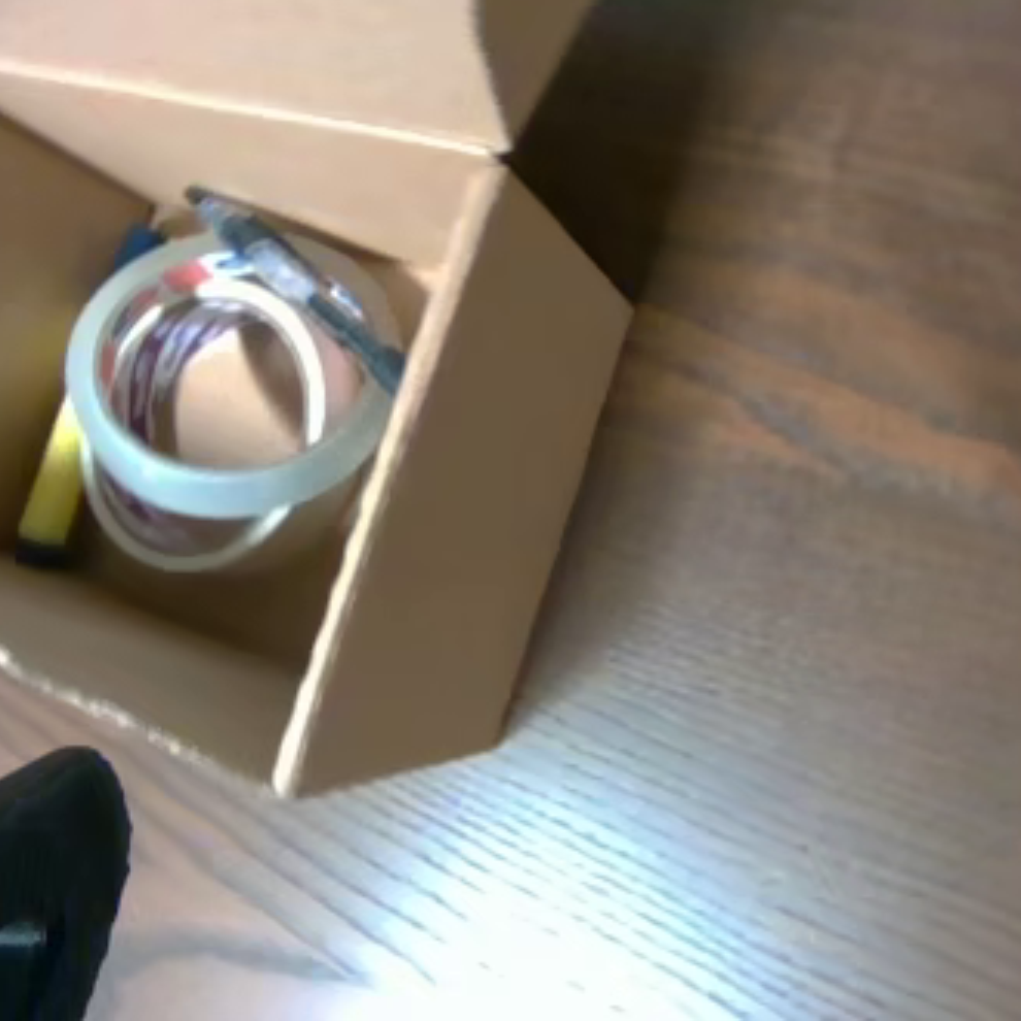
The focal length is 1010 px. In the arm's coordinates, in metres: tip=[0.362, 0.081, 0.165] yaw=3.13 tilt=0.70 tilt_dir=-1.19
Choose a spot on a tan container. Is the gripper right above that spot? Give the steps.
Tan container: at (295, 57)
Where the gripper would land: (811, 730)
Error right in the picture ≈ -0.100 m
Error up in the picture ≈ 0.151 m
Picture right, in the arm's axes = (cos(yaw), sin(yaw)) = (cos(3.13), sin(3.13)) = (-1.000, 0.012)
Picture up, in the arm's axes = (-sin(yaw), cos(yaw)) = (-0.012, -1.000)
Move = error right · picture right + error up · picture up = -0.100 · (-1.000, 0.012) + 0.151 · (-0.012, -1.000) = (0.098, -0.152) m
Target = tip + move = (0.362, 0.081) + (0.098, -0.152) = (0.460, -0.071) m
Length of the move = √(0.098² + (-0.152)²) = 0.181 m
Lined up (within 0.02 m)? 0.181 ≥ 0.02, so no
